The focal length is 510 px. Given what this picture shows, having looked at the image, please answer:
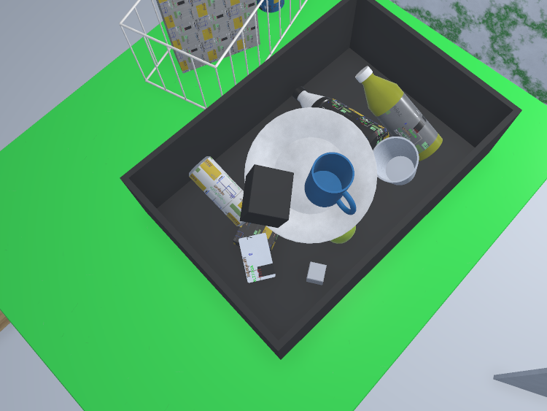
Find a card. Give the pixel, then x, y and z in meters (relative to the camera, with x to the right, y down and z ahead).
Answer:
[257,258], at (-0.031, 0.100, 0.969)

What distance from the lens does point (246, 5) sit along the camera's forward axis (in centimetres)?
105.4

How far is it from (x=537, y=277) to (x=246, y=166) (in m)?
1.341

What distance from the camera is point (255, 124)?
1097 millimetres

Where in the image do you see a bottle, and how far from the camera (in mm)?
[398,113], 903 mm

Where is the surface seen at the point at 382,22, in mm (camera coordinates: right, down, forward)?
(218, -365, 1016)

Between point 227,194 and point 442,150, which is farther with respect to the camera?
point 442,150

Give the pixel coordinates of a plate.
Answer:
[297,155]

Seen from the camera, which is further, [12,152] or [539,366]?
[539,366]

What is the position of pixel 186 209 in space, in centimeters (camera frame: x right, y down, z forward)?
(-17.8, 0.9, 103.8)

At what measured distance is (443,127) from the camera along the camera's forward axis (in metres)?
1.084

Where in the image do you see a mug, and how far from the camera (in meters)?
(331, 179), 0.919 meters

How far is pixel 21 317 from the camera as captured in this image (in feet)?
3.196

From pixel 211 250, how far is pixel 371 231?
0.319 metres

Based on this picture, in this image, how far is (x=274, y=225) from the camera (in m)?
0.905

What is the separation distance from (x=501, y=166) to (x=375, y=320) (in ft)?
1.376

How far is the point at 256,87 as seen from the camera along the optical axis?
3.225 ft

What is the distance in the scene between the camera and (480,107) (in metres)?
0.966

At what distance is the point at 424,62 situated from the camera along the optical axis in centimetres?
100.1

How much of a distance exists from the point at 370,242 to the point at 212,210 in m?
0.323

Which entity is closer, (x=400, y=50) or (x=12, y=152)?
(x=400, y=50)
